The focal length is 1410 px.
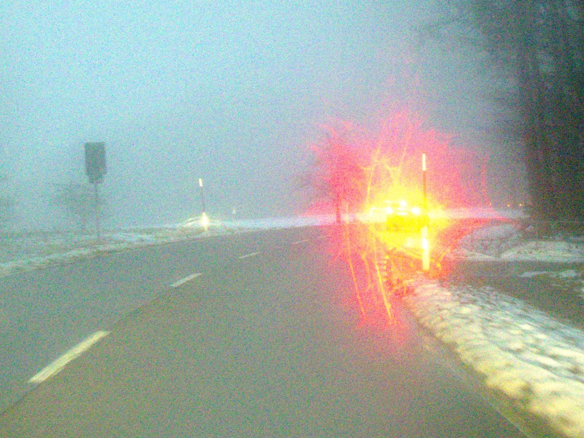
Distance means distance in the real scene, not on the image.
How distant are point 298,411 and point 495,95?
32.8m

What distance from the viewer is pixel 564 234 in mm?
39458

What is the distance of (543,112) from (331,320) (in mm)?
23138

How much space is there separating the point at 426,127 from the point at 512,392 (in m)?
15.6

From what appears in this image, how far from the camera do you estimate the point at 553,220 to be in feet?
130

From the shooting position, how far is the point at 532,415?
10027mm

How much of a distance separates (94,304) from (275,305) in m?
2.55

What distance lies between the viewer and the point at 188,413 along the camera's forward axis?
9.92 m

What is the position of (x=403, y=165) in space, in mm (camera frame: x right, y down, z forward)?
(2046, -975, 26091)

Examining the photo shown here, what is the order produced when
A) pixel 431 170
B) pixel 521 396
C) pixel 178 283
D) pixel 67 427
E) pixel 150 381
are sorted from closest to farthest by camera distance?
pixel 67 427 < pixel 521 396 < pixel 150 381 < pixel 178 283 < pixel 431 170

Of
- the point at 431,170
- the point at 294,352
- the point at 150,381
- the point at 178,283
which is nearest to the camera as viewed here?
the point at 150,381

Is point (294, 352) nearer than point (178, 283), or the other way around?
point (294, 352)

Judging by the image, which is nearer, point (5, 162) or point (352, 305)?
point (352, 305)

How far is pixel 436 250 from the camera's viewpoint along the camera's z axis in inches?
1028

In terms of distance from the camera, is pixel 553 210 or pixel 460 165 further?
pixel 553 210

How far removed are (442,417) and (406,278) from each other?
639 inches

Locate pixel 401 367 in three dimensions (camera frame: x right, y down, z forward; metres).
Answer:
(0.99, 1.33, 12.76)

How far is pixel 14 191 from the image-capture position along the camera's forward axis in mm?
27391

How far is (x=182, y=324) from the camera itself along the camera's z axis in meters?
16.5

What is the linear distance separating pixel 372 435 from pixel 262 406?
137 centimetres

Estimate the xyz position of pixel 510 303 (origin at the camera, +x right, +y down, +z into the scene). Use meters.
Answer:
(2.95, 1.13, 19.21)

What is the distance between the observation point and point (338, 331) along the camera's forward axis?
1642 centimetres

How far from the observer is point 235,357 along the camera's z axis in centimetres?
1340
